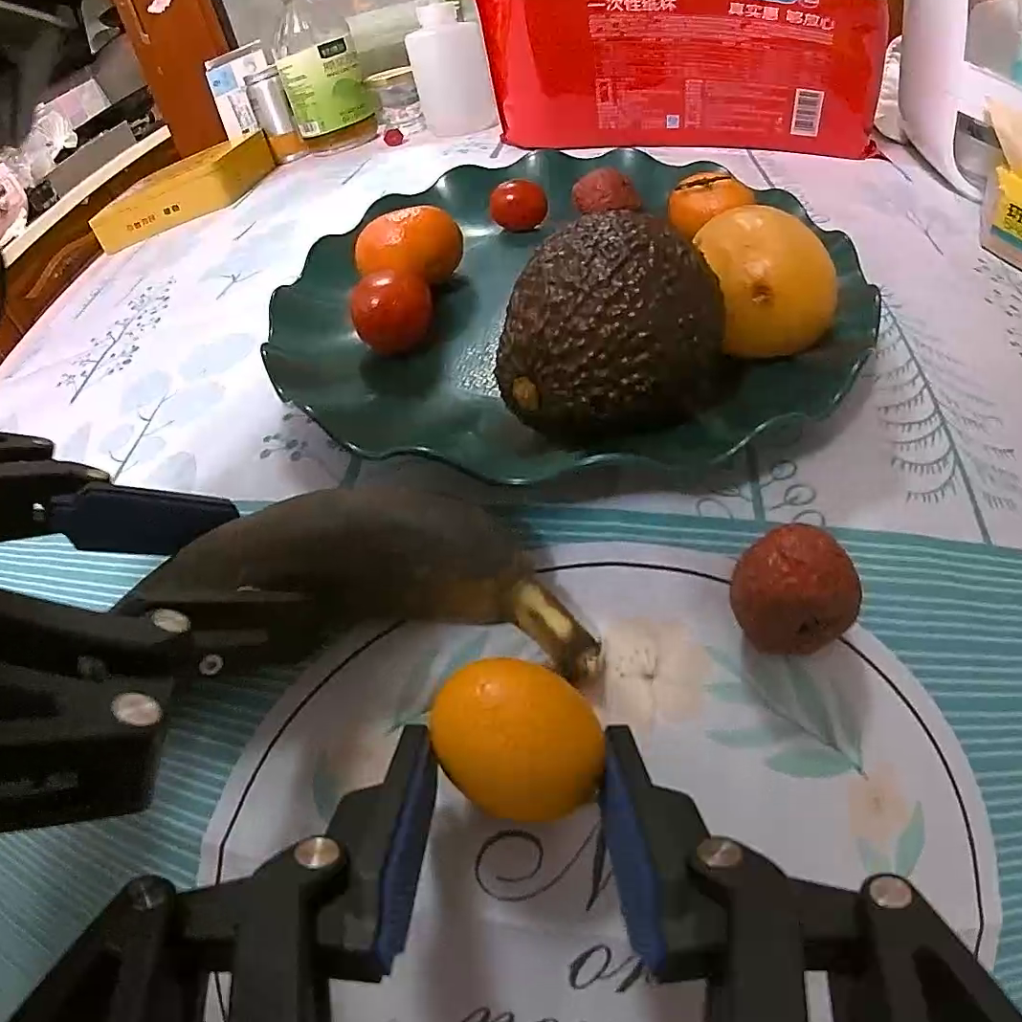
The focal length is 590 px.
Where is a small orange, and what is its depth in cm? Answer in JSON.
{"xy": [519, 740], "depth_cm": 10.5}
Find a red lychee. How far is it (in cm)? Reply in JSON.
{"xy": [796, 589], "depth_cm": 11.6}
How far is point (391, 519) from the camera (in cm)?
13.8
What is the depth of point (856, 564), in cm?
14.5
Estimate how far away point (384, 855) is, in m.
0.081
